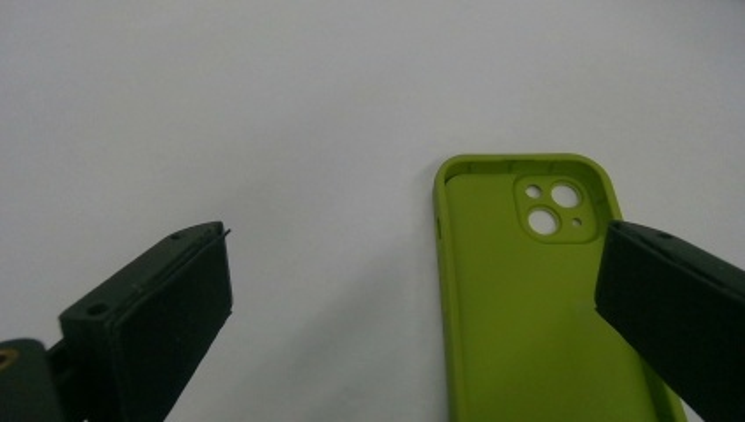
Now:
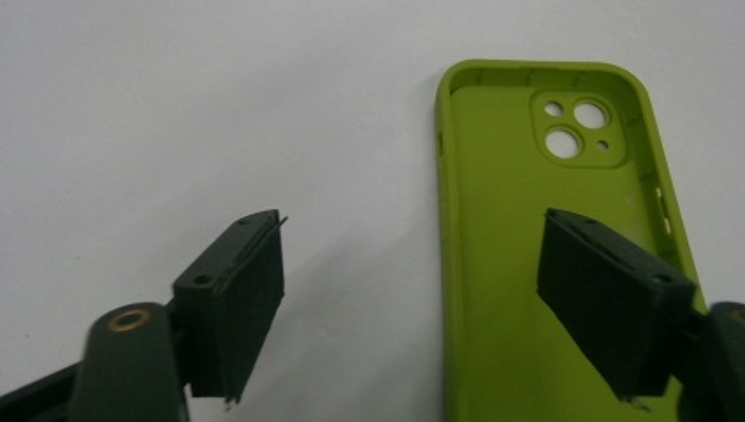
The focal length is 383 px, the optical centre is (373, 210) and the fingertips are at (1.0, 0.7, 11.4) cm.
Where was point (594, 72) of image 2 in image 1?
[565, 162]
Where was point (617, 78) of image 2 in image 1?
[584, 165]
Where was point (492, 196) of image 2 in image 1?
[485, 271]
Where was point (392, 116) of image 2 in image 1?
[397, 203]
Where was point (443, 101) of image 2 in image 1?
[439, 189]
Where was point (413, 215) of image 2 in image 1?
[418, 290]
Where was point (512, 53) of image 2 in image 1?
[496, 144]
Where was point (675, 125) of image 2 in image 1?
[637, 202]
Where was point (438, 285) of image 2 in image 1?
[441, 352]
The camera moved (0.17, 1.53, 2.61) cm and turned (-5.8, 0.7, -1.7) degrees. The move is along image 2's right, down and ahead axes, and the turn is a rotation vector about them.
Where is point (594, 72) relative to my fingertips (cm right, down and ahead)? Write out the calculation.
Same point in image 1: (565, 162)
Lens distortion: small
With the camera's turn undone = (565, 162) rotated by (5.8, -0.7, 1.7) degrees = (564, 128)
Shift in y = 128 - 72 = 56 px
Pixels from centre = 128 - 210 = -82 px
Depth = (focal length * move down - pixels from centre * move ahead) / shift = (383 * 1.53 - (-82) * 2.61) / 56 = (585.99 - (-214.02)) / 56 = 800.01 / 56 = 14.3 cm
Right of the camera ≈ 8.4 cm
Down from the camera ≈ -5.2 cm
Offset = (right, down, depth) - fingertips = (8.4, -5.2, 14.3) - (1.0, 0.7, 11.4) = (7.4, -5.9, 2.9) cm
Between the fingers? no
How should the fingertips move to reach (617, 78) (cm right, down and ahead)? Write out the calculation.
Same point in image 1: (584, 165)
Lens distortion: small
With the camera's turn undone = (584, 165) rotated by (5.8, -0.7, 1.7) degrees = (583, 132)
Shift in y = 132 - 78 = 54 px
Pixels from centre = 132 - 210 = -78 px
Depth = (focal length * move down - pixels from centre * move ahead) / shift = (383 * 1.53 - (-78) * 2.61) / 54 = (585.99 - (-203.58)) / 54 = 789.57 / 54 = 14.6 cm
Right of the camera = (x - centre x) * depth / focal length = (617 - 373) * 14.6 / 383 = 9.3 cm
Down from the camera = (y - centre y) * depth / focal length = (78 - 210) * 14.6 / 383 = -5.0 cm
Offset = (right, down, depth) - fingertips = (9.3, -5.0, 14.6) - (1.0, 0.7, 11.4) = (8.3, -5.7, 3.2) cm
Between the fingers? no
